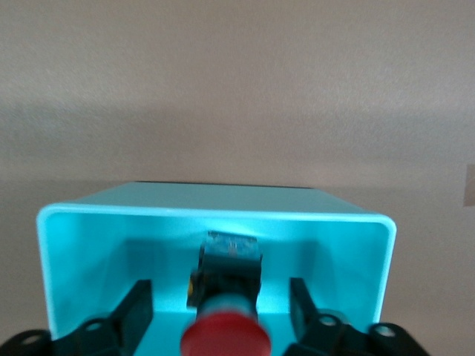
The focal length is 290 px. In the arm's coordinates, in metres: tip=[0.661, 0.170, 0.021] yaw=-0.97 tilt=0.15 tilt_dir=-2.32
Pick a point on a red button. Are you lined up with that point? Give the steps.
Red button: pixel (225, 339)
Where the gripper would land: (222, 262)
Error right in the image ≈ 0.004 m
Error up in the image ≈ 0.020 m (as if seen from straight overhead; perspective puts the point's pixel below the landing spot)
Image right, in the arm's axes = (cos(yaw), sin(yaw)) = (cos(-0.97), sin(-0.97)) = (0.565, -0.825)
Image up, in the arm's axes = (-sin(yaw), cos(yaw)) = (0.825, 0.565)
Move = error right × image right + error up × image up = 0.004 × (0.565, -0.825) + 0.020 × (0.825, 0.565) = (0.019, 0.008) m
Target = tip + move = (0.661, 0.170) + (0.019, 0.008) = (0.680, 0.178) m
Distance to move = √(0.019² + 0.008²) = 0.021 m
Lined up (within 0.02 m)? 0.021 ≥ 0.02, so no
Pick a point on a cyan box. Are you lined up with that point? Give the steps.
Cyan box: pixel (73, 252)
Where the gripper would land: (222, 262)
Error right in the image ≈ -0.066 m
Error up in the image ≈ 0.039 m
Image right, in the arm's axes = (cos(yaw), sin(yaw)) = (cos(-0.97), sin(-0.97)) = (0.565, -0.825)
Image up, in the arm's axes = (-sin(yaw), cos(yaw)) = (0.825, 0.565)
Move = error right × image right + error up × image up = -0.066 × (0.565, -0.825) + 0.039 × (0.825, 0.565) = (-0.005, 0.076) m
Target = tip + move = (0.661, 0.170) + (-0.005, 0.076) = (0.656, 0.246) m
Distance to move = √((-0.005)² + 0.076²) = 0.076 m
Lined up (within 0.02 m)? 0.076 ≥ 0.02, so no
